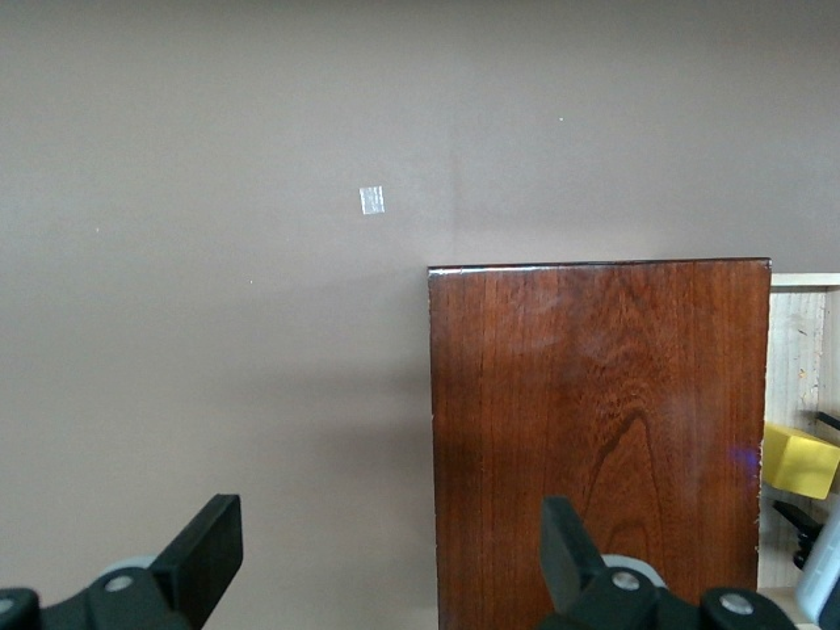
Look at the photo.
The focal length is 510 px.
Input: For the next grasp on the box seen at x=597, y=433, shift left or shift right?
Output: right
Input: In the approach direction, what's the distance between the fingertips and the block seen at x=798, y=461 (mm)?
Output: 264 mm
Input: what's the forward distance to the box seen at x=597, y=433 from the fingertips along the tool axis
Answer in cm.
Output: 22.0 cm
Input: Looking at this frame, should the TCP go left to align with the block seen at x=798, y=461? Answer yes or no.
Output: no
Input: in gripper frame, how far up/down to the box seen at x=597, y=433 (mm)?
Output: down: 43 mm
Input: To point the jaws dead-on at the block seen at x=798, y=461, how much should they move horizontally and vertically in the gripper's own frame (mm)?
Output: right: 332 mm, down: 82 mm
